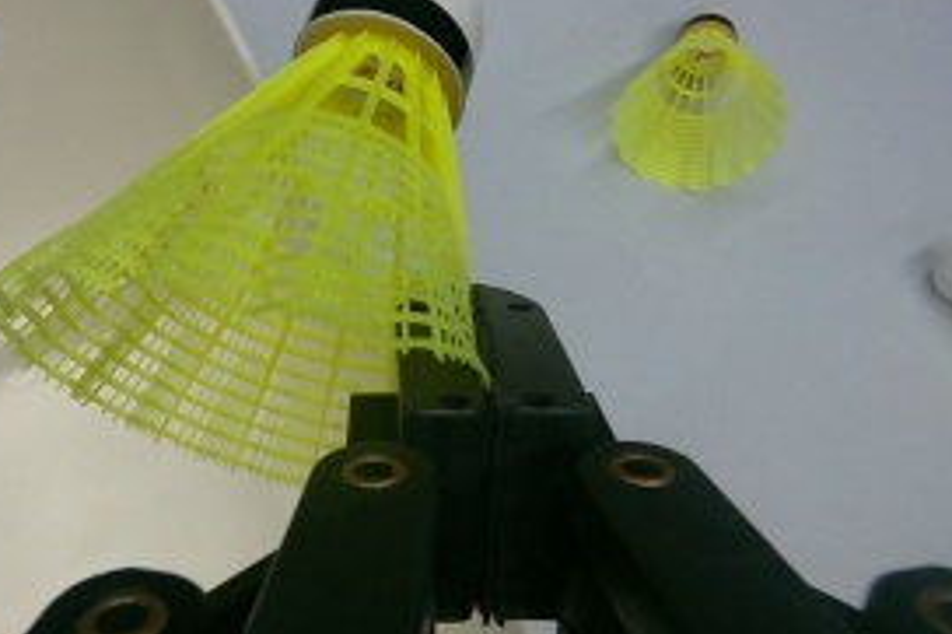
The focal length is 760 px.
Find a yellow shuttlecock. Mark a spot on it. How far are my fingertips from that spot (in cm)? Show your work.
Where the fingertips would meet: at (443, 349), depth ≈ 10.8 cm
Yellow shuttlecock: at (701, 110), depth ≈ 31.8 cm
Ahead = object depth - fingertip depth = 31.8 - 10.8 = 21.0 cm
Right of the fingertips ≈ 11.8 cm
Down from the fingertips ≈ -10.9 cm
Total distance = √(ahead² + right² + down²) = √(21.0² + 11.8² + (-10.9)²) = 26.4 cm
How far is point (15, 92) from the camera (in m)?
0.216
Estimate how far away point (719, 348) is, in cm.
31.1
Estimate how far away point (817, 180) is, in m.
0.340
